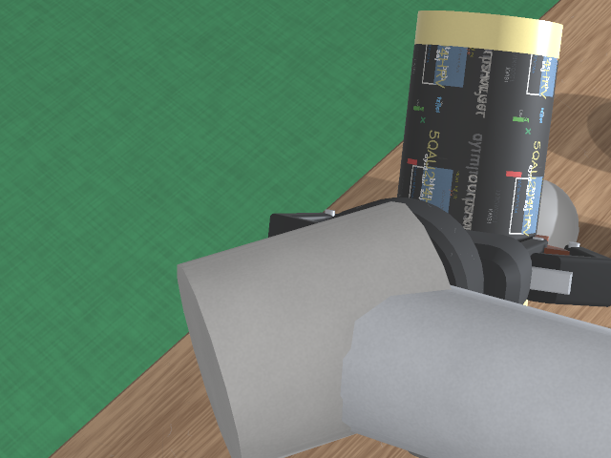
the spot at pixel (62,133) depth	1.92 meters.
the spot at pixel (424,272) distance from the spot at pixel (563,73)	0.69 meters.
nearer of the spot at pixel (275,189) and the spot at pixel (563,73)	The spot at pixel (563,73).
the spot at pixel (62,360) depth from viewpoint	1.70 meters.
